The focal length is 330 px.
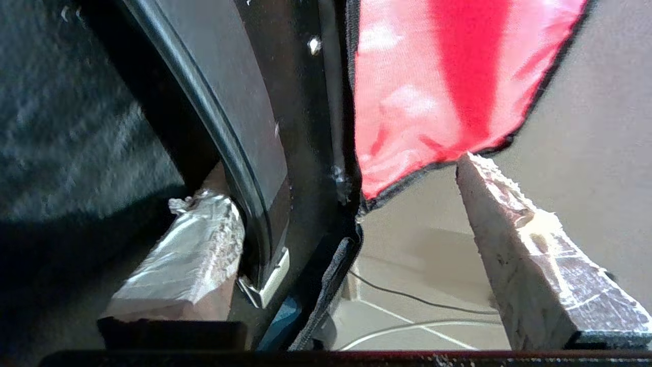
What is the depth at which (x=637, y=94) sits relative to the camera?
0.25 meters

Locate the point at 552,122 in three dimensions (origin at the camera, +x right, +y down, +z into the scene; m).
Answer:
(0.211, -0.058, 0.295)

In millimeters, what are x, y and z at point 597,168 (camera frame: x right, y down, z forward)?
(258, -15, 301)

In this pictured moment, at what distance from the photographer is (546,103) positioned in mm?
286

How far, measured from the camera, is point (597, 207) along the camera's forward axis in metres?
0.33

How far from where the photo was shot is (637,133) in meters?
0.26

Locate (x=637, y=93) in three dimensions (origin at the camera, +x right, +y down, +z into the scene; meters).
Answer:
(0.242, -0.070, 0.246)

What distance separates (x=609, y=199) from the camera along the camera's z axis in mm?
314

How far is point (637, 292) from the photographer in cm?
36.9

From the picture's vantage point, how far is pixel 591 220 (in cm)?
34.1

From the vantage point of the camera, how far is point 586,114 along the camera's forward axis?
27.5 centimetres

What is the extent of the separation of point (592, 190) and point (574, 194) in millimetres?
17

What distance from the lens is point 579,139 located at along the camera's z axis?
0.29m
